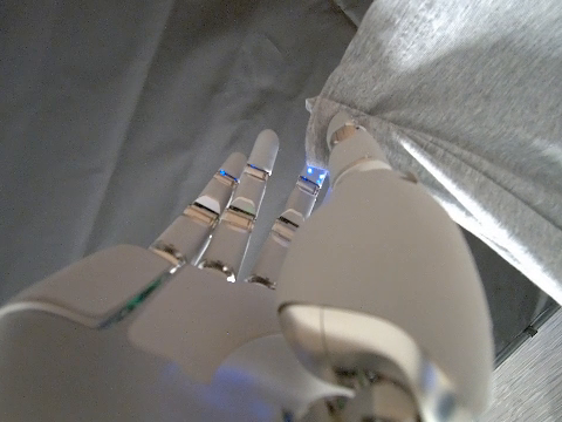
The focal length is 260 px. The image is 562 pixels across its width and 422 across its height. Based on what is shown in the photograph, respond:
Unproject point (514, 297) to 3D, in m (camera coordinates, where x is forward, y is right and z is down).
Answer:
(0.741, 0.672, 0.230)

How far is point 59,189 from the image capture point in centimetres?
40.2

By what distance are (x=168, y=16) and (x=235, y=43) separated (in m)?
0.089

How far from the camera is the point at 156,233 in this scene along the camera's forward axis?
45.3 centimetres

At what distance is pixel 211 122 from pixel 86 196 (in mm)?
227

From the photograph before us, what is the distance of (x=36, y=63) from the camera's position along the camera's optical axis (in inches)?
13.38

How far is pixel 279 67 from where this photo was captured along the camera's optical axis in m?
0.388

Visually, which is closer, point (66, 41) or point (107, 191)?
point (66, 41)

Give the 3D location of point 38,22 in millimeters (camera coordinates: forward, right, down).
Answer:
(325, -299, -214)

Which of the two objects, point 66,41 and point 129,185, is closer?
point 66,41

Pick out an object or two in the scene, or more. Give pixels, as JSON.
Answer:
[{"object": "shorts", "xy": [520, 129]}]

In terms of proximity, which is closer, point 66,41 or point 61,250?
point 66,41

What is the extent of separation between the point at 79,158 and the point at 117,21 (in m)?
0.185

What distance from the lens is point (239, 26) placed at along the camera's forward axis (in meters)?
0.361

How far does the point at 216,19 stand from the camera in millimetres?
353

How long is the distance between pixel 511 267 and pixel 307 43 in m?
0.750

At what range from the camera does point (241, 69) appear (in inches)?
14.95

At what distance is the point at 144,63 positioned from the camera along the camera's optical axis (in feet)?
1.174
